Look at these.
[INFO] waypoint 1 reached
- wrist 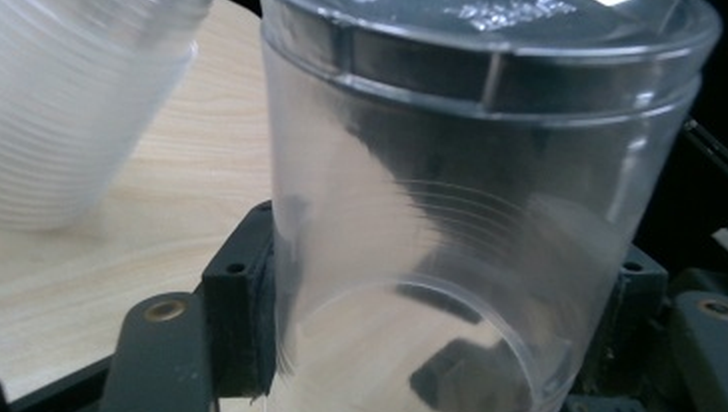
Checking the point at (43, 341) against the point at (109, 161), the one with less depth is the point at (43, 341).
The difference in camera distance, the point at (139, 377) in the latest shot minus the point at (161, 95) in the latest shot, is -4.7 in.
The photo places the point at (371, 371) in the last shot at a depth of 2.8 in.
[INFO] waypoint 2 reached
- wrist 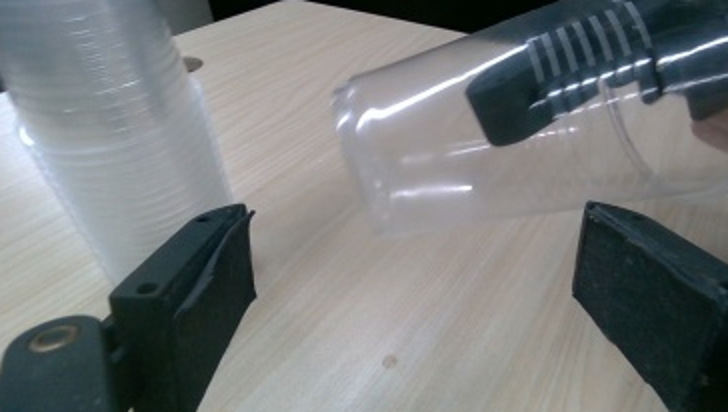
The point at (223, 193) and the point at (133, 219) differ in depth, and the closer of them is the point at (133, 219).
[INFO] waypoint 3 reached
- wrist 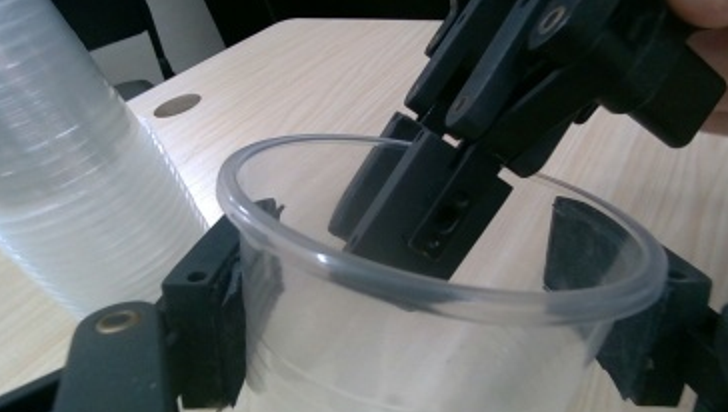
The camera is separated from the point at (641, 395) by 2.8 in.
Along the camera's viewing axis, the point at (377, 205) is 3.8 in out.
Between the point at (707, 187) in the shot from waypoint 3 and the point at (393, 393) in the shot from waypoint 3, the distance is 9.4 in.
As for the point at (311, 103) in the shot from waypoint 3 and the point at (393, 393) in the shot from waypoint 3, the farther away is the point at (311, 103) in the shot from waypoint 3.
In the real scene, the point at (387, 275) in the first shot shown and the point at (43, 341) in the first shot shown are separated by 6.0 in, point to point.
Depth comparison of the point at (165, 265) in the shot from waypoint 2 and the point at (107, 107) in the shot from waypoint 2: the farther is the point at (107, 107) in the shot from waypoint 2.
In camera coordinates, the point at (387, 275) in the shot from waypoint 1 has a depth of 2.5 in.
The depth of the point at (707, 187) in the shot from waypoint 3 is 8.6 in.
